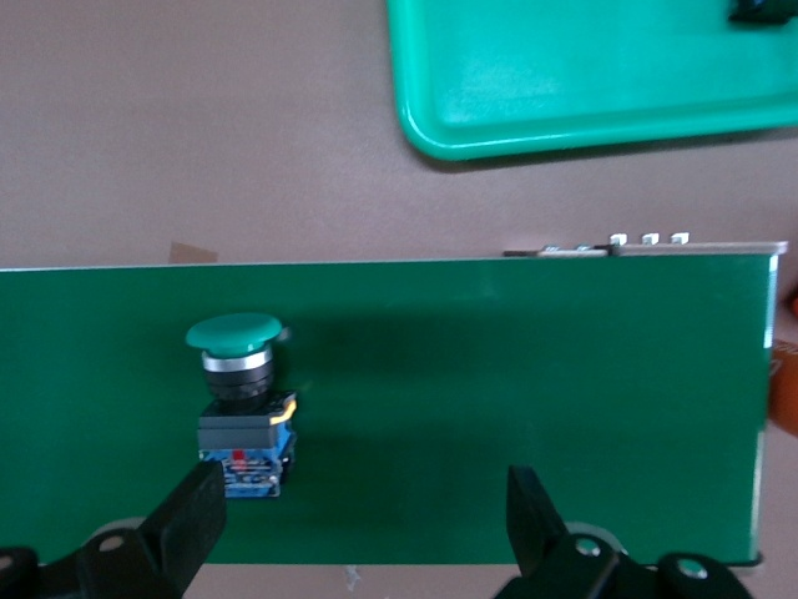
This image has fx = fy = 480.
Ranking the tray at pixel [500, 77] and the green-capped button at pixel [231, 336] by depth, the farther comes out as the tray.
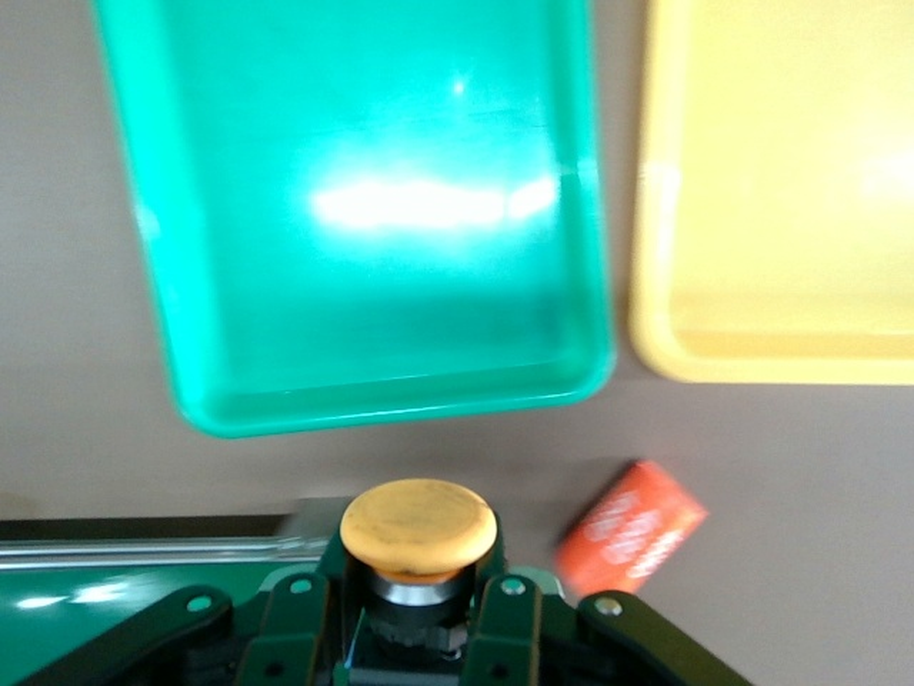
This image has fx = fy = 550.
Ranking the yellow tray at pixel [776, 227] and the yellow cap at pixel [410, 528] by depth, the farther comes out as the yellow tray.
